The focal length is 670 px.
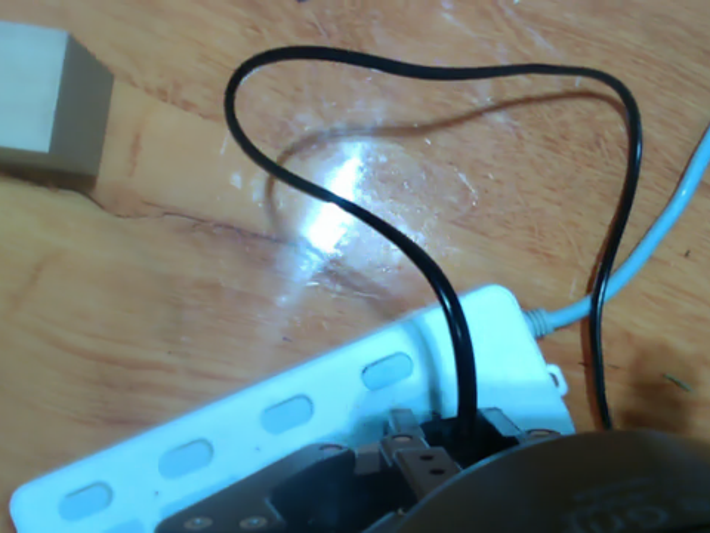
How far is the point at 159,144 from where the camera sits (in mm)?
301

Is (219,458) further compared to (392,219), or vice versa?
(392,219)

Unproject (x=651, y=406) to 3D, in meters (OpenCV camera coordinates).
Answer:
(0.127, 0.060, 0.292)

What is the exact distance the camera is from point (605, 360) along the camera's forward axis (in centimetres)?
29.4

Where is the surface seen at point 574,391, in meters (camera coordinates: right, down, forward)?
(0.094, 0.054, 0.292)

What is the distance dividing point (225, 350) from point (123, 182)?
0.291ft

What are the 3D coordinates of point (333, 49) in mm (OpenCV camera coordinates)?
(-10, -98, 304)

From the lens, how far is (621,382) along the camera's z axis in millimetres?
293

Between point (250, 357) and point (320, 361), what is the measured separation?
46 millimetres

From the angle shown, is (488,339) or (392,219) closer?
(488,339)

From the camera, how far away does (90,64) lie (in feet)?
0.912

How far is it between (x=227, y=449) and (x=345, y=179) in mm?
126

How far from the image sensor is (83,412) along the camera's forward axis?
0.292 meters

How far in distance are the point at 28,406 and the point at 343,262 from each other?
0.153 metres

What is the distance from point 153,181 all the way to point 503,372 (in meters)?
0.173

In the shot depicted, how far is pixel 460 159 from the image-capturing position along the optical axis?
0.301 m

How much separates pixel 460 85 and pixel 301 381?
0.492 feet

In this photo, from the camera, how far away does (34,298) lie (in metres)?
0.296

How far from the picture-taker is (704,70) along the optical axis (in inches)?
11.97

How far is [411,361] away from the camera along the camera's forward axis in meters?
0.259

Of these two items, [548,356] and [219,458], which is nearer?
[219,458]
